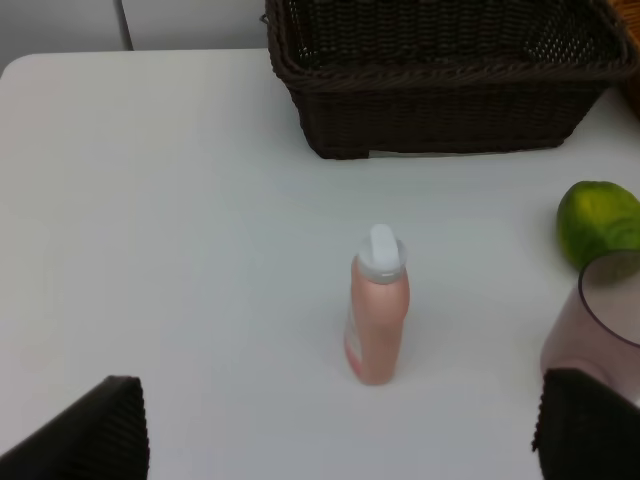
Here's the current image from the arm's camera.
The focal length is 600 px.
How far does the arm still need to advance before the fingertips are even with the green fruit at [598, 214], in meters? The green fruit at [598, 214] is 0.306 metres ahead.
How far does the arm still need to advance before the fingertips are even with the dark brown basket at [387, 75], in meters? The dark brown basket at [387, 75] is 0.361 metres ahead.
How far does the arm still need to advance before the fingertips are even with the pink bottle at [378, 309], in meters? The pink bottle at [378, 309] is 0.197 metres ahead.
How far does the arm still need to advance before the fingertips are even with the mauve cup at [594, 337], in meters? The mauve cup at [594, 337] is 0.184 metres ahead.
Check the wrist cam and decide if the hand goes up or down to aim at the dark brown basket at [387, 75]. Up, in the camera frame.
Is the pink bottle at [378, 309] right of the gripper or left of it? Right, that's it.
